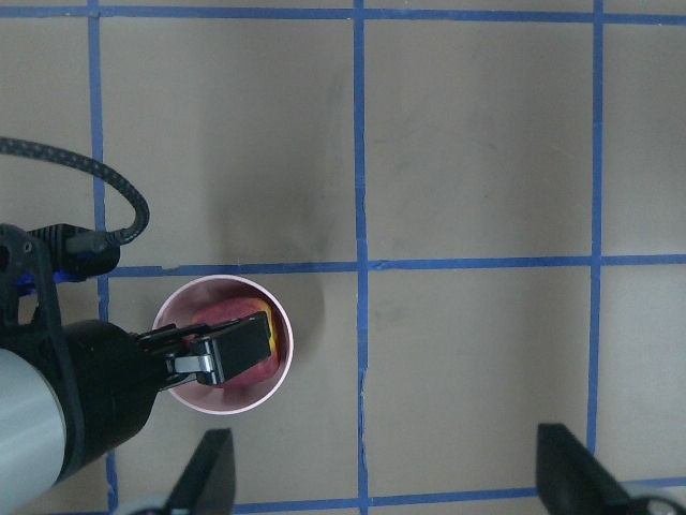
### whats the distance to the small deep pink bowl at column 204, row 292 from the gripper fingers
Around 12.0 inches, I'd say.

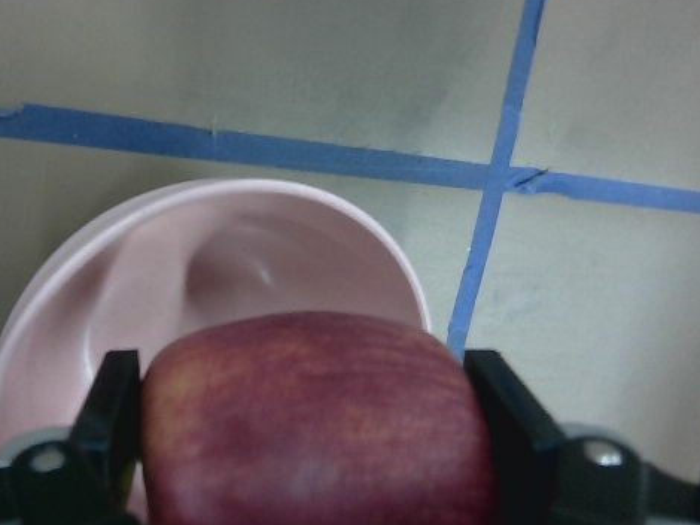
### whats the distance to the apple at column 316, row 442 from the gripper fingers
Around 1.6 inches, I'd say.

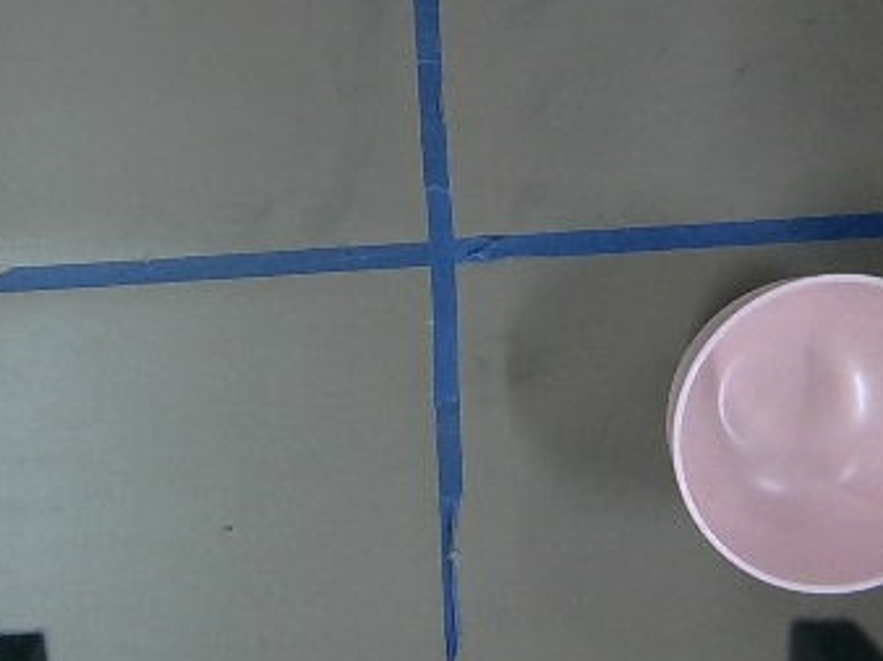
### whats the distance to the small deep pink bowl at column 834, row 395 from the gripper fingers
Around 15.1 inches, I'd say.

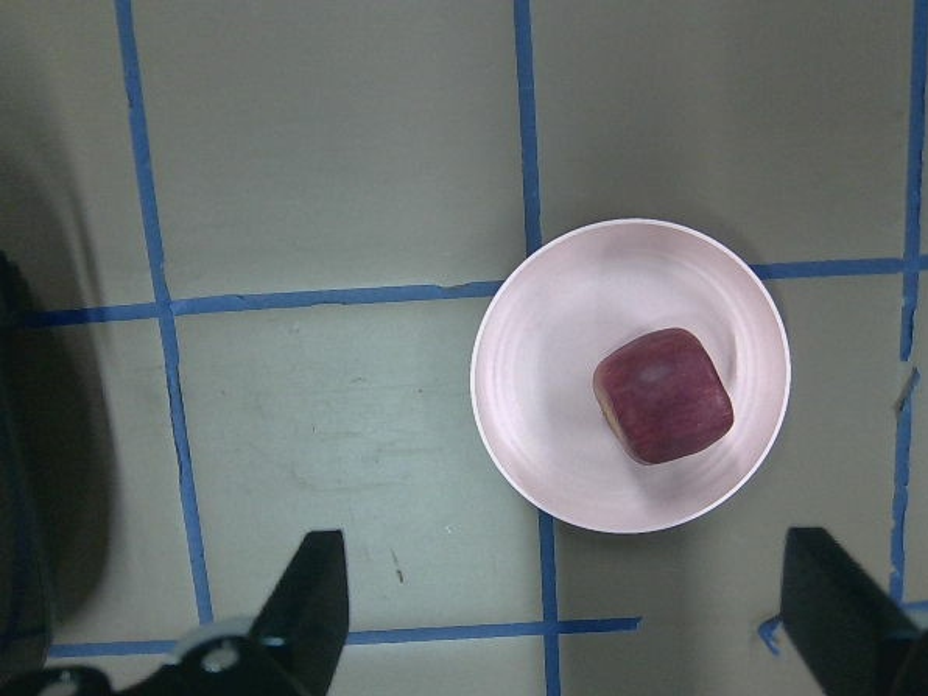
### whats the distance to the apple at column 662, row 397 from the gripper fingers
Around 9.7 inches, I'd say.

